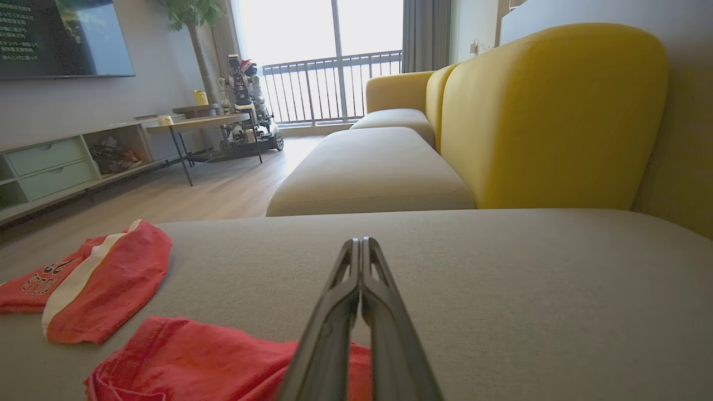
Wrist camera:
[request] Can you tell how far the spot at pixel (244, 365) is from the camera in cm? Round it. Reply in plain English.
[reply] Looks like 20 cm.
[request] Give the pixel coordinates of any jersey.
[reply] (83, 278)
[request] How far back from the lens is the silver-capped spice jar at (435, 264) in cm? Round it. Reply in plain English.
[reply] This photo doesn't show any silver-capped spice jar.
